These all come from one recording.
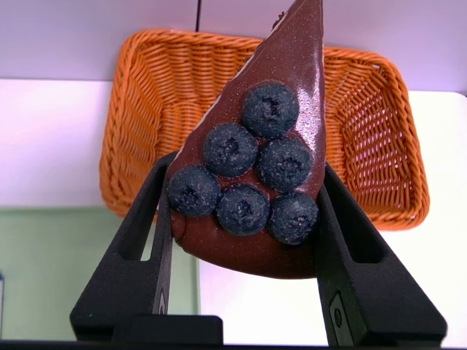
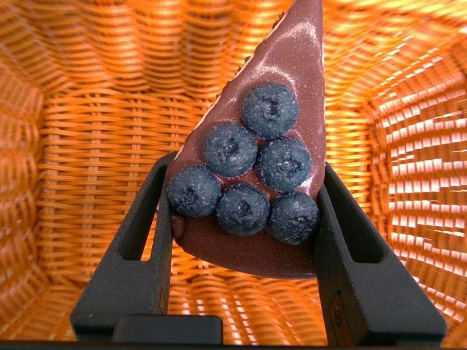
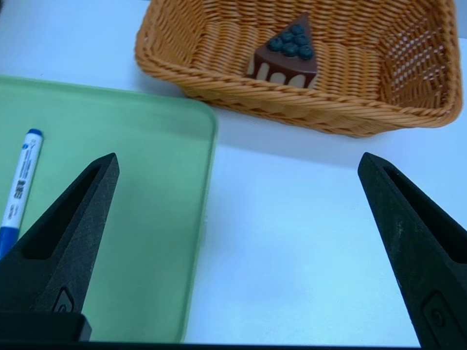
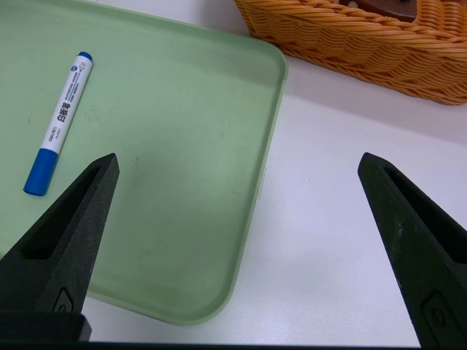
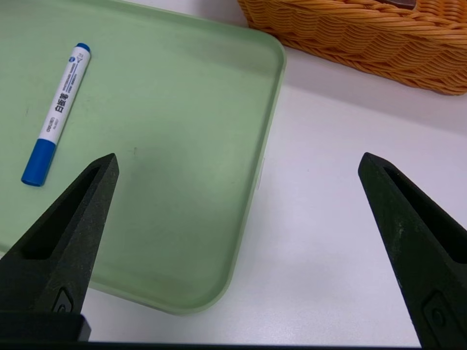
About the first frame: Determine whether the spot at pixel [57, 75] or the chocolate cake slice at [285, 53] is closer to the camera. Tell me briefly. I'd say the chocolate cake slice at [285, 53].
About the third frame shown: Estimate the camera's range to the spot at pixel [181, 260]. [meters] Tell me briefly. 0.30 metres from the camera.
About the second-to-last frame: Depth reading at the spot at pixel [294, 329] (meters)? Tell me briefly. 0.24 metres.
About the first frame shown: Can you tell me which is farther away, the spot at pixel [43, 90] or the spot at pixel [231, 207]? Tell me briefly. the spot at pixel [43, 90]
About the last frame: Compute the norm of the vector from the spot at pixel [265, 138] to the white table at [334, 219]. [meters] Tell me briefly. Somewhere around 0.09 metres.
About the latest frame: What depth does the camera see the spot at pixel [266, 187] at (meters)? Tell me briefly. The depth is 0.27 metres.
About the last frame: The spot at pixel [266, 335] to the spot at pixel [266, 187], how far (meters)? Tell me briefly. That's roughly 0.11 metres.
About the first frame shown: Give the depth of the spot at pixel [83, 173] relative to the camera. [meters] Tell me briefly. Approximately 0.34 metres.
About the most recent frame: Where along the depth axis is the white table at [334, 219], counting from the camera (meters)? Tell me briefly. About 0.27 metres from the camera.
